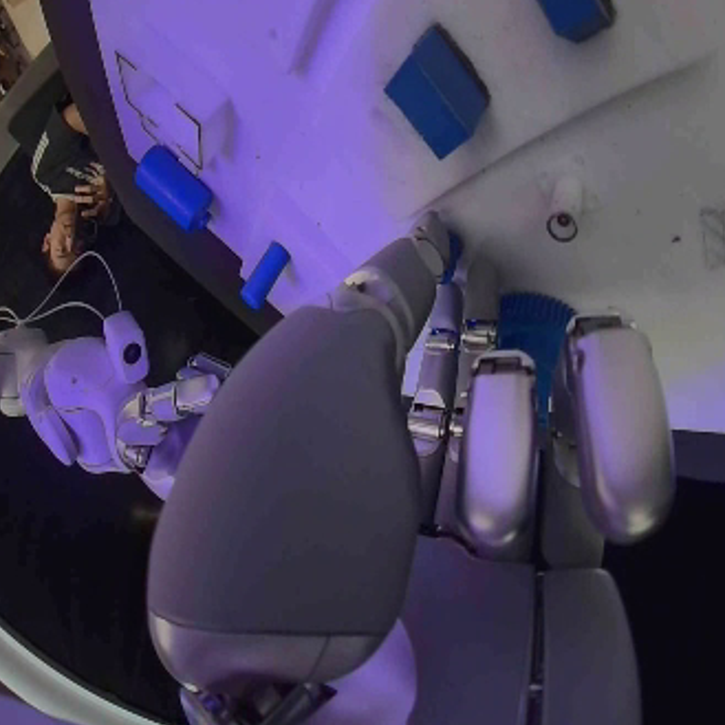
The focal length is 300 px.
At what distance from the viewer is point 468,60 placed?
2.42 inches

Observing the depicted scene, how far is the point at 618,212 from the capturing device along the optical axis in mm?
72

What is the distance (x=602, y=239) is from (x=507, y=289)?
0.054 meters

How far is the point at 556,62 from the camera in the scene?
49 mm

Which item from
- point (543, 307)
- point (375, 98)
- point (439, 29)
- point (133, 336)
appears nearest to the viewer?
point (439, 29)

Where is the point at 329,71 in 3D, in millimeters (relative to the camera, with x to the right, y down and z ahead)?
(-13, -86, 91)

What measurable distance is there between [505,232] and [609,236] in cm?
4.2

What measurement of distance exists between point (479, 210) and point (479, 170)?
0.92 inches

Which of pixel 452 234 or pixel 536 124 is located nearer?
pixel 536 124

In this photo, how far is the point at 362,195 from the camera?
13.3 cm

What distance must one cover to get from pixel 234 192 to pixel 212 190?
3.3 cm

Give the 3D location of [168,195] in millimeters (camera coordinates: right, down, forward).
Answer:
(-149, -102, 189)

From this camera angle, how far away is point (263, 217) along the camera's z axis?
0.653 feet

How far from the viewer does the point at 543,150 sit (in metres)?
0.075

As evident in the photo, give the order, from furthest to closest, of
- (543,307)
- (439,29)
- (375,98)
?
(543,307)
(375,98)
(439,29)

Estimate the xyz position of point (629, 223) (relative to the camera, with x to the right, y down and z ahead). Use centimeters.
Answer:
(8.9, -3.7, 7.2)

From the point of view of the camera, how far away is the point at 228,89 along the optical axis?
118 mm

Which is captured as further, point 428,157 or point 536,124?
point 428,157

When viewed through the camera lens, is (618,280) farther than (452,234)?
No

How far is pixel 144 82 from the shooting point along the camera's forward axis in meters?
0.111

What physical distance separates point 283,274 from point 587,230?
22.1 centimetres

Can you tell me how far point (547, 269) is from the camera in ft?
0.367

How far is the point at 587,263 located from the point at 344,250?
0.133m
